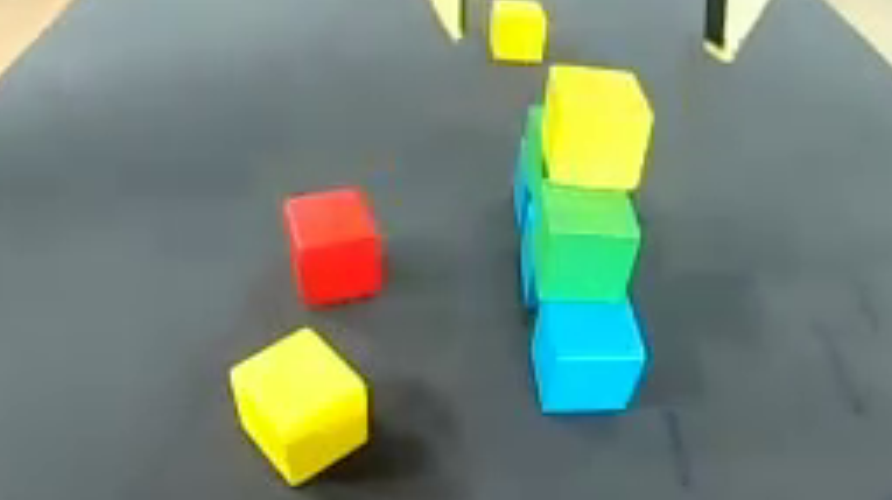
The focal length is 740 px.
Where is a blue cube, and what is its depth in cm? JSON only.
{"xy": [585, 347], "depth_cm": 23.2}
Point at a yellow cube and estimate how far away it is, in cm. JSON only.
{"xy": [299, 400], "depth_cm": 21.4}
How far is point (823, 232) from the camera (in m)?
0.326
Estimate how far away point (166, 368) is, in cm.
26.1
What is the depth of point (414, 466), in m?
0.236
